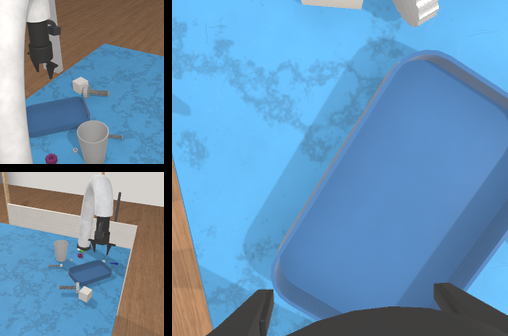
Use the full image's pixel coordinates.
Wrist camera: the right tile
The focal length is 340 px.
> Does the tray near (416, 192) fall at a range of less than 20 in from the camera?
yes
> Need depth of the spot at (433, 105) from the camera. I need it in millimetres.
248 mm
